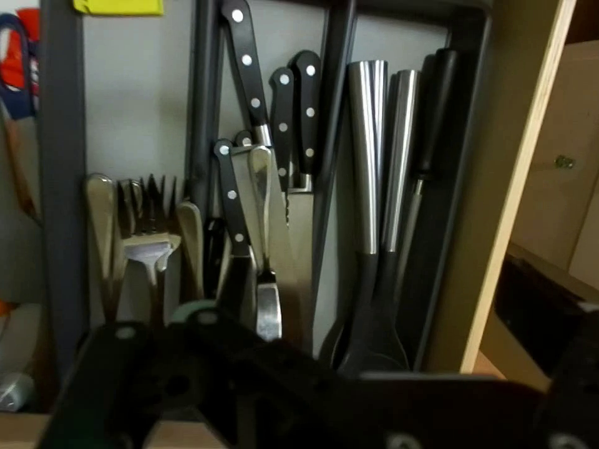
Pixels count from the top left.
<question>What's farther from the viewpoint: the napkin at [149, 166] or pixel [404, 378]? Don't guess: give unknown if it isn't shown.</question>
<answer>unknown</answer>
<question>How much distance lies between the silver knife at [262, 225] and pixel [109, 246], point to point (mm)? Don't guess: give unknown if it isn't shown.</question>
<answer>139</answer>
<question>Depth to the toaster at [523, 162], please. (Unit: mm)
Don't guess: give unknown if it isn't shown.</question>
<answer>unknown</answer>
<question>need distance the dark tray at [62, 155] to pixel [435, 287]
(Unit: mm)
Don't guess: give unknown if it isn't shown.</question>
<answer>351</answer>
